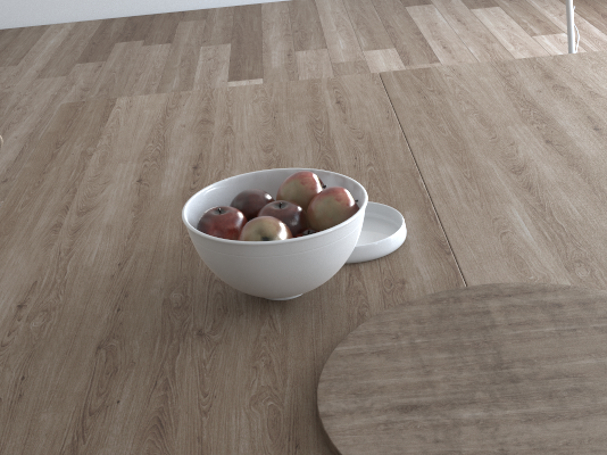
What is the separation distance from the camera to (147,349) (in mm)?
1610

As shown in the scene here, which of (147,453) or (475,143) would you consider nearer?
(147,453)

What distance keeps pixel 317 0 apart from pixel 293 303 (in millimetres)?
6038

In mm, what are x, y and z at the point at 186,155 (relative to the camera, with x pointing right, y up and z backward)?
(-283, 175, -2424)

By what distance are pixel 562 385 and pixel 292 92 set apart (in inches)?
62.5

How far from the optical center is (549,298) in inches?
63.7

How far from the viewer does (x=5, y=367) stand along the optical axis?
1.59 m

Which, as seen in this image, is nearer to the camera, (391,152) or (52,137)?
(391,152)

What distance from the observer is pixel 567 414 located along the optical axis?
1337 mm

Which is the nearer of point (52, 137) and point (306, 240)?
point (306, 240)

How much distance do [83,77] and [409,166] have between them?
4192 millimetres

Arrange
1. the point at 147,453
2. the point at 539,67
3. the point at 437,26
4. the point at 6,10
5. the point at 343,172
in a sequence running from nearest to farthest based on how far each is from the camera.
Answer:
the point at 147,453 < the point at 343,172 < the point at 539,67 < the point at 437,26 < the point at 6,10

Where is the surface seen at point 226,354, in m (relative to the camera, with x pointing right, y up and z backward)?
(-0.12, -0.20, -1.58)

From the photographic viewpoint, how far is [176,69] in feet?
19.7

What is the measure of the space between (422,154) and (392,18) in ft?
15.1

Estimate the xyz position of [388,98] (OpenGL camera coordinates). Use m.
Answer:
(0.23, 0.35, -2.70)

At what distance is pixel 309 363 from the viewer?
1.54 meters

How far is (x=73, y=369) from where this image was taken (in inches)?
62.0

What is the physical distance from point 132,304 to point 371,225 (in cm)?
50

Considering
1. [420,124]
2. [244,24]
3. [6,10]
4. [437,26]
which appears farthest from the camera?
[6,10]

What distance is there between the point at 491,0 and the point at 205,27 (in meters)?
1.99

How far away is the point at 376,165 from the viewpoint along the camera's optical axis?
2.26 m

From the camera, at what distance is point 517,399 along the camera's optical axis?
1.38 m
